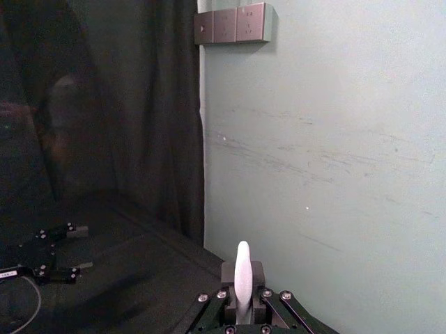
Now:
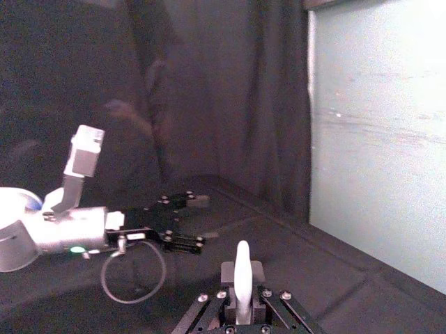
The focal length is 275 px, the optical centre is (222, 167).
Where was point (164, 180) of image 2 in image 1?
[56, 197]
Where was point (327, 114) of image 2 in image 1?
[215, 136]
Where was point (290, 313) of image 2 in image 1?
on the gripper
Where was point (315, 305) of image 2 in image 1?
[179, 314]
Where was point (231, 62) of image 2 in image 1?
[126, 84]
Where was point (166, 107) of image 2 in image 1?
[57, 125]
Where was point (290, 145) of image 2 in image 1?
[185, 161]
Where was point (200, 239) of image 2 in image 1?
[74, 270]
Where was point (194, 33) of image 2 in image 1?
[87, 55]
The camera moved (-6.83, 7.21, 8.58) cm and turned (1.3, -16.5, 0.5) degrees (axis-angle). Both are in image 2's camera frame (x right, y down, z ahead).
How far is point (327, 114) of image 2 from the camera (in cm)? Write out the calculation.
Same point in image 1: (215, 136)
Lens distortion: small
Corrected for the turn = (215, 136) rotated by (-1.3, 16.5, -0.5) degrees = (296, 141)
Shift in x = 296 - 327 = -31 px
Pixels from centre = 296 - 222 = 74 px
Depth = (focal length · move right - pixels from centre · move ahead) / shift = (275 · (-6.83) - 74 · 8.58) / (-31) = (-1878.25 - 634.92) / (-31) = -2513.17 / (-31) = 81.1 cm
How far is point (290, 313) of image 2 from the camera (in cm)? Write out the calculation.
Same point in image 1: it moves with the camera, so can't triangulate
Depth by eye ≈ 11.6 cm
